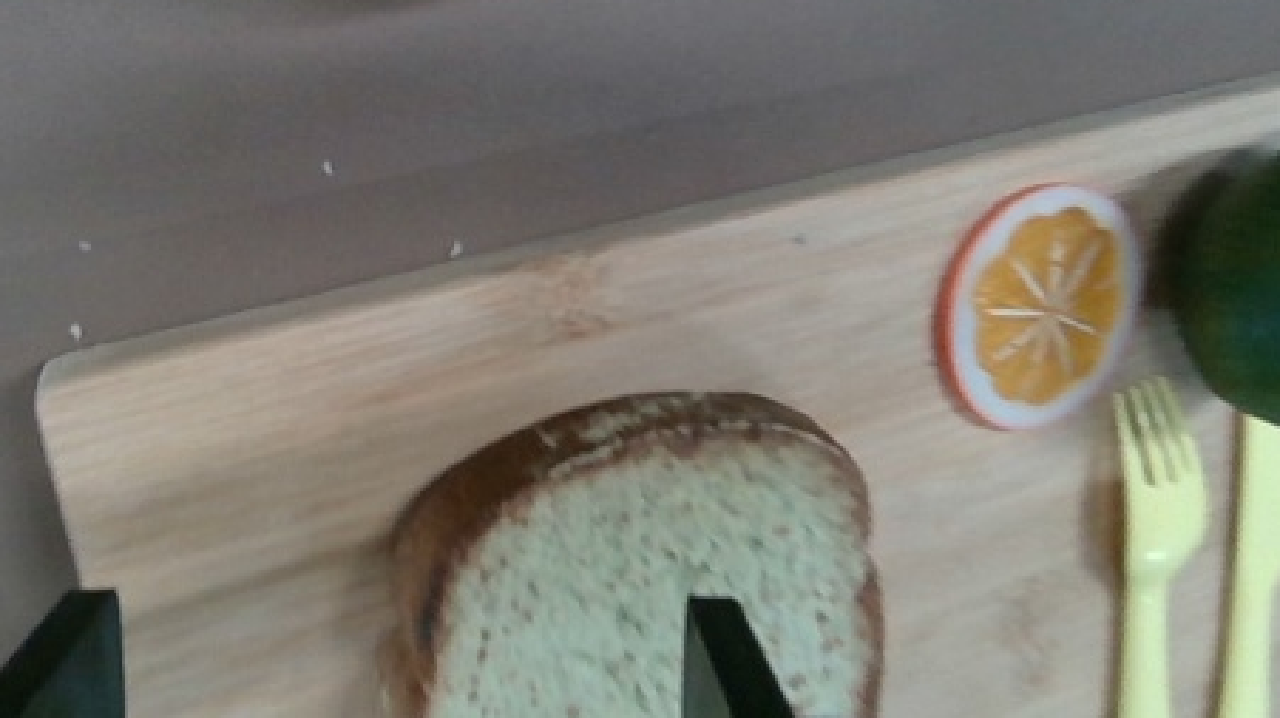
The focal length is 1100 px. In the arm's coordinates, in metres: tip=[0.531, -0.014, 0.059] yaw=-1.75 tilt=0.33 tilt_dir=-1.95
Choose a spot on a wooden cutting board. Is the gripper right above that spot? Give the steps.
Wooden cutting board: at (279, 401)
Spot straight below the gripper: (343, 505)
Offset right in the picture ≈ -0.011 m
Offset up in the picture ≈ 0.022 m
Picture right, in the arm's axes = (cos(yaw), sin(yaw)) = (cos(-1.75), sin(-1.75)) = (-0.178, -0.984)
Picture up, in the arm's axes = (-sin(yaw), cos(yaw)) = (0.984, -0.178)
Move = offset right × picture right + offset up × picture up = -0.011 × (-0.178, -0.984) + 0.022 × (0.984, -0.178) = (0.024, 0.007) m
Target = tip + move = (0.531, -0.014) + (0.024, 0.007) = (0.555, -0.007) m
Distance to move = √(0.024² + 0.007²) = 0.025 m
Lined up (within 0.02 m)? 0.025 ≥ 0.02, so no
